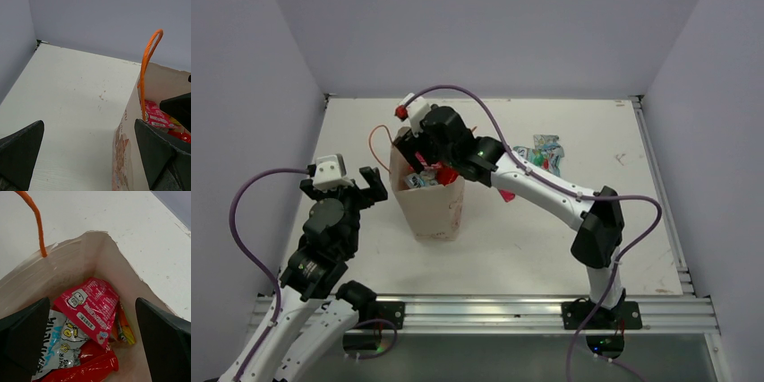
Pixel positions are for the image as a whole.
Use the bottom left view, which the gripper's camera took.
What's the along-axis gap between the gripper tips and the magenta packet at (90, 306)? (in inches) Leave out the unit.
1.7

